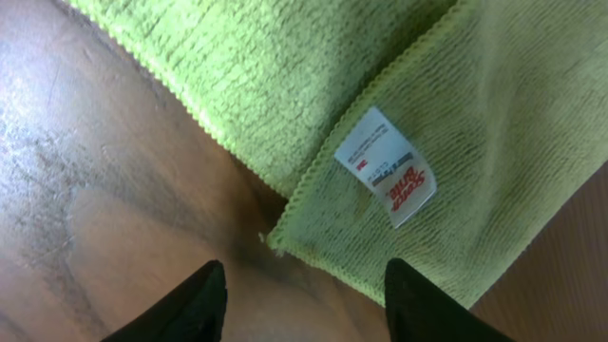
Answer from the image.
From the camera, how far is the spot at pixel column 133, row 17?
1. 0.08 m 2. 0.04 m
1
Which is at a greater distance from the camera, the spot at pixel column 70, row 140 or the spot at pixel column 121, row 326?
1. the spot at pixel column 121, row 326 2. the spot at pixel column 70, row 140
1
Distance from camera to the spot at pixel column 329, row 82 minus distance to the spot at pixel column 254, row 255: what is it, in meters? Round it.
-0.03 m
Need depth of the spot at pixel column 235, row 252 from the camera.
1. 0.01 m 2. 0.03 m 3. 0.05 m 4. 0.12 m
4
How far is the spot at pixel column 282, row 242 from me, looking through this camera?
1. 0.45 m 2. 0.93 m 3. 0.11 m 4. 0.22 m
3
